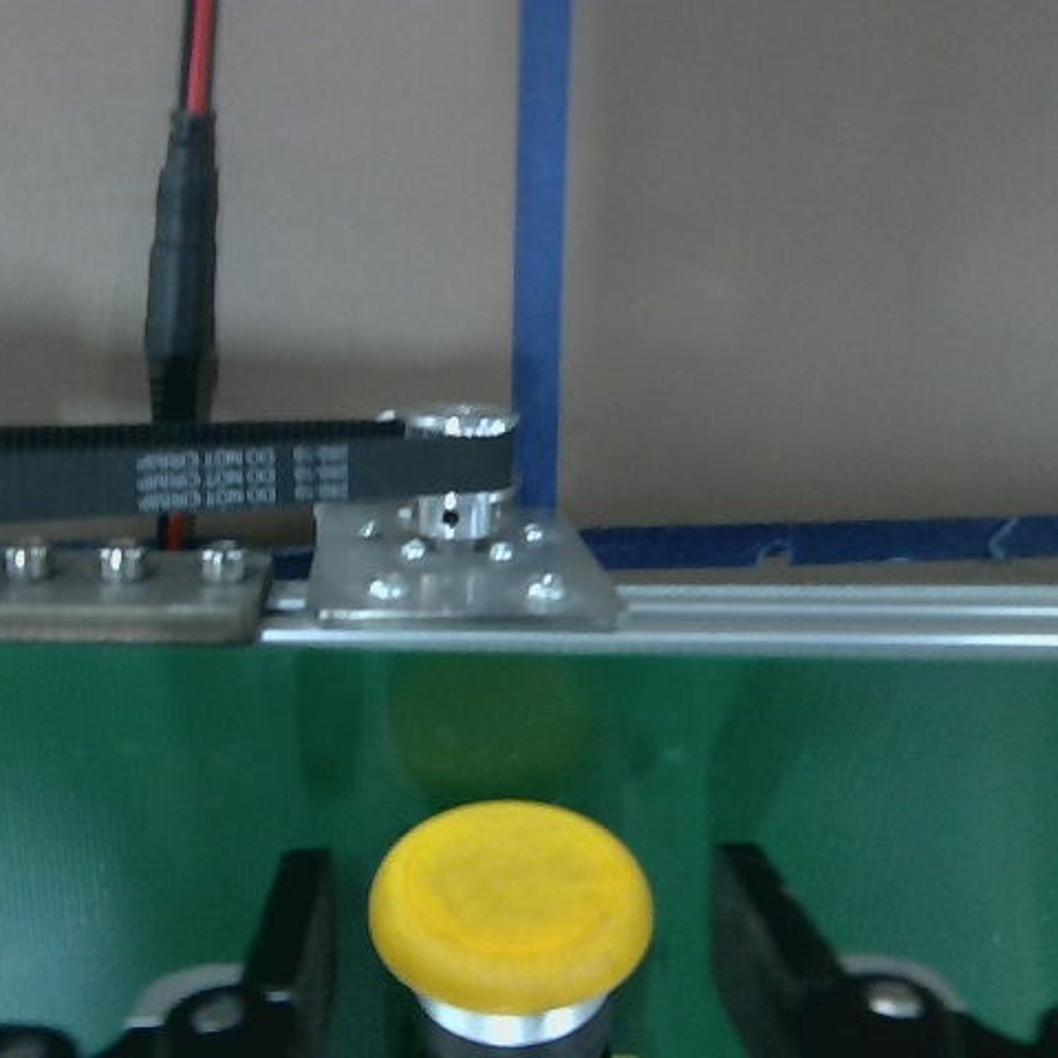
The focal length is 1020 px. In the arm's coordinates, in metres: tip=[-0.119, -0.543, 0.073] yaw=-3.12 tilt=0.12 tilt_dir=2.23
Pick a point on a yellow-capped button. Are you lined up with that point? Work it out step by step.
Yellow-capped button: at (508, 904)
Spot straight below the gripper: (517, 899)
Gap right in the picture ≈ -0.004 m
Gap up in the picture ≈ 0.011 m
Picture right, in the arm's axes = (cos(yaw), sin(yaw)) = (cos(-3.12), sin(-3.12)) = (-1.000, -0.022)
Picture up, in the arm's axes = (-sin(yaw), cos(yaw)) = (0.022, -1.000)
Move = gap right × picture right + gap up × picture up = -0.004 × (-1.000, -0.022) + 0.011 × (0.022, -1.000) = (0.004, -0.011) m
Target = tip + move = (-0.119, -0.543) + (0.004, -0.011) = (-0.115, -0.554) m
Length of the move = √(0.004² + (-0.011)²) = 0.012 m
Lined up (within 0.02 m)? 0.012 < 0.02, so yes
